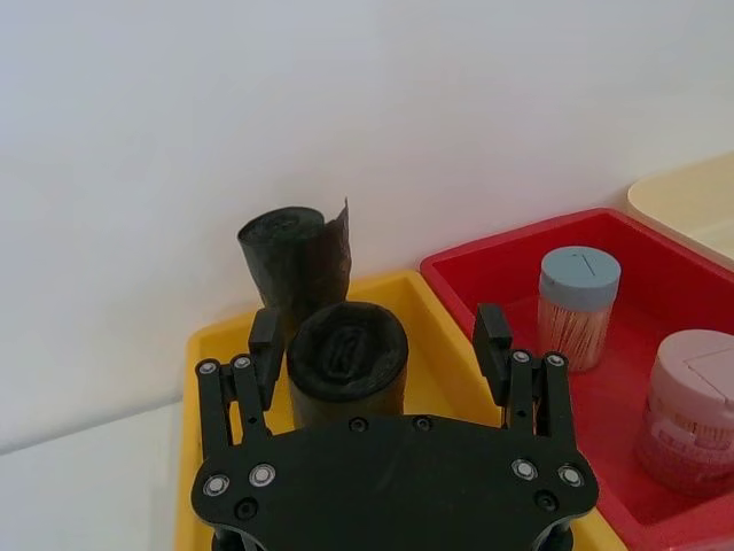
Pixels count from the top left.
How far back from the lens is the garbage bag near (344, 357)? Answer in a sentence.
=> Seen from the camera, the garbage bag near (344, 357) lies at a depth of 15.5 centimeters.
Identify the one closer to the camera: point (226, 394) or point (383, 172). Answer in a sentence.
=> In the depth comparison of point (226, 394) and point (383, 172), the closer one is point (226, 394).
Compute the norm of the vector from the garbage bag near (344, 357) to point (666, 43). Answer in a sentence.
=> The Euclidean distance from the garbage bag near (344, 357) to point (666, 43) measures 40.4 centimeters.
